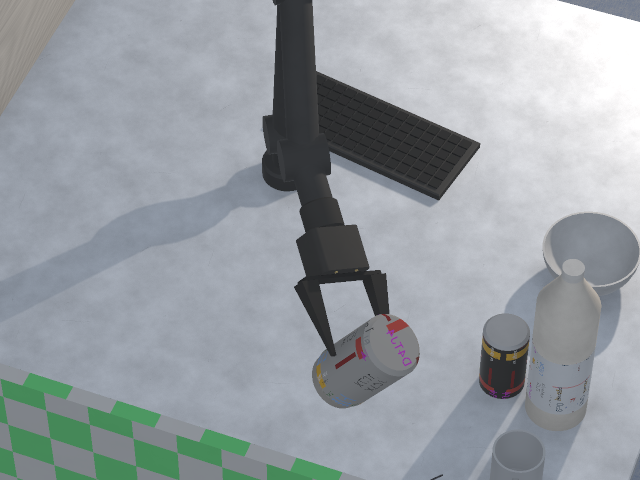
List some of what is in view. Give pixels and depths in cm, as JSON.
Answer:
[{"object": "can", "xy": [504, 356], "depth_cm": 332.9}, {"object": "bowl", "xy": [595, 248], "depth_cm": 357.8}]

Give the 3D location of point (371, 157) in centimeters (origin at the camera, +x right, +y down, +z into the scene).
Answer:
(8.0, -12.8, 368.9)

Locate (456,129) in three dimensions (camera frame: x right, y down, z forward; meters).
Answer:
(0.215, -0.174, 3.751)

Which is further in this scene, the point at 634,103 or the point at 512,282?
the point at 634,103

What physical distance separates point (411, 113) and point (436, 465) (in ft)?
2.176

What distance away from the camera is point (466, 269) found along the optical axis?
3.566 meters

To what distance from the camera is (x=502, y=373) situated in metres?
3.360

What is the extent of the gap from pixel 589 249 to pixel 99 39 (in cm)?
88.8

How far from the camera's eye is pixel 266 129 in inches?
141.53

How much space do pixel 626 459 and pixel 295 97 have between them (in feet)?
2.259

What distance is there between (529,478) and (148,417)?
71.4 centimetres

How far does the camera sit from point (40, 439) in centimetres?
281.9

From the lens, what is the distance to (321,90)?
12.408ft

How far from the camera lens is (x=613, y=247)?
11.704 feet

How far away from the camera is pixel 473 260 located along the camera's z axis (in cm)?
357.8

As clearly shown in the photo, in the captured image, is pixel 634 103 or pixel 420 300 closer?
pixel 420 300

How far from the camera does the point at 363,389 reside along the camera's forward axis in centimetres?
318.1
